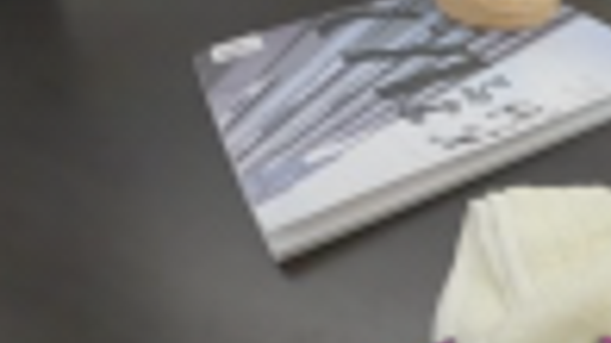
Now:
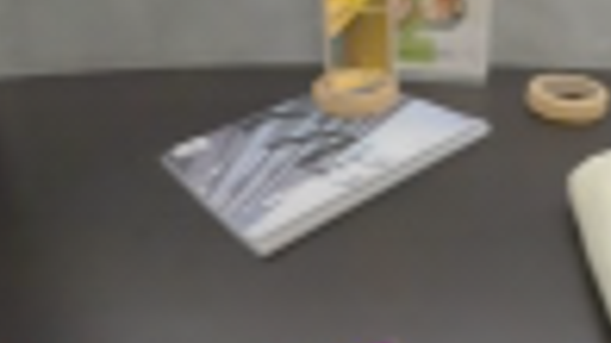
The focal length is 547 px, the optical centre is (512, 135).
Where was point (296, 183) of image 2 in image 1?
[370, 129]
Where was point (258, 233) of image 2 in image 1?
[280, 217]
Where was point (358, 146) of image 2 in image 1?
[486, 76]
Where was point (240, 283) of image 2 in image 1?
[223, 307]
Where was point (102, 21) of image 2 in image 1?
out of view
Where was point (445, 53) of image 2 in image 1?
out of view
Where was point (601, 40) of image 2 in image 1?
out of view
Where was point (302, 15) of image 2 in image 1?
out of view
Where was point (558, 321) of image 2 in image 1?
out of view
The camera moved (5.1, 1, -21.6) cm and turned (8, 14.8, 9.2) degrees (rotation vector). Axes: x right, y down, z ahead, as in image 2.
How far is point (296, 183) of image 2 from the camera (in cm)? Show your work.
Match in image 1: (370, 129)
Lens distortion: too large to triangulate
Depth by eye ≈ 48.9 cm
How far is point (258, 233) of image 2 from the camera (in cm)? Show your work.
Match in image 1: (280, 217)
Lens distortion: too large to triangulate
Depth by eye ≈ 41.1 cm
